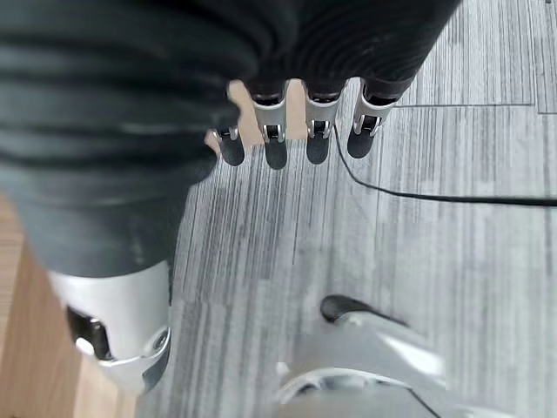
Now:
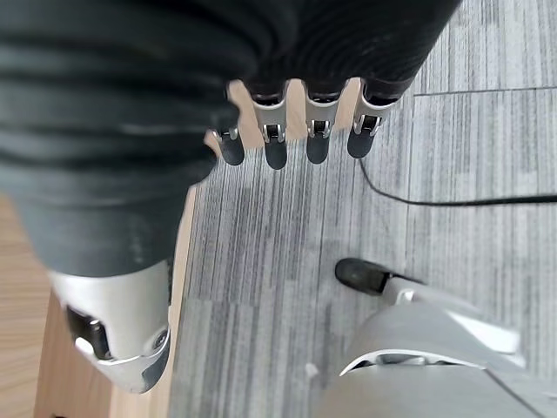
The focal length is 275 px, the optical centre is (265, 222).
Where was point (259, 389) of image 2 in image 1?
[229, 390]
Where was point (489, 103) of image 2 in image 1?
[453, 117]
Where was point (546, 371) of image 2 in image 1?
[502, 369]
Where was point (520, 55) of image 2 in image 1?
[482, 73]
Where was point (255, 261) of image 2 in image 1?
[230, 261]
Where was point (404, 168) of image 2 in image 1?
[374, 174]
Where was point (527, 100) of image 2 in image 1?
[487, 115]
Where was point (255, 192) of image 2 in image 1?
[231, 193]
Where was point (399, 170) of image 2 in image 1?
[369, 176]
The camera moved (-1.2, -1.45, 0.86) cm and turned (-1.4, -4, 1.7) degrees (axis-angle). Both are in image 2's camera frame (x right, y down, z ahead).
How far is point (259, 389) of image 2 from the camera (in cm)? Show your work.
In image 1: (229, 390)
Lens distortion: small
Without the rotation = (229, 390) rotated by (1.4, 4, -1.7) degrees = (254, 381)
Shift in y = 381 - 389 = -8 px, too small to triangulate
Depth by eye ≈ 61.9 cm
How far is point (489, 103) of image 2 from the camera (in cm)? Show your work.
In image 1: (453, 117)
Lens distortion: small
Without the rotation = (453, 117) rotated by (1.4, 4, -1.7) degrees = (481, 97)
Shift in x = 481 - 489 = -8 px, too small to triangulate
Depth by eye ≈ 57.4 cm
